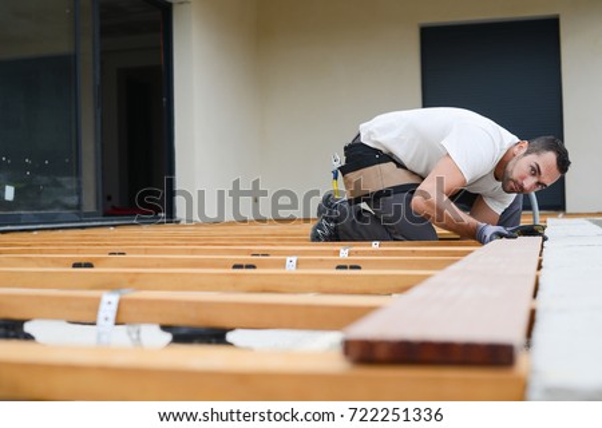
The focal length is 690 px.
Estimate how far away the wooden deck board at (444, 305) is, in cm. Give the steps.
Edge pixels: (346, 328), (527, 332)
True span ≈ 19.4 cm
Apparent span = √((527 - 346)² + (332 - 328)²) = 181 px
Depth = focal length × true span / apparent span = 690 × 19.4 / 181 = 74.0 cm
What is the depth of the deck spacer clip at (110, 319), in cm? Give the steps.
Edge pixels: (118, 289), (97, 344)
True span ≈ 9.7 cm
Apparent span = √((118 - 97)² + (344 - 289)²) = 59 px
Depth = focal length × true span / apparent span = 690 × 9.7 / 59 = 113.4 cm
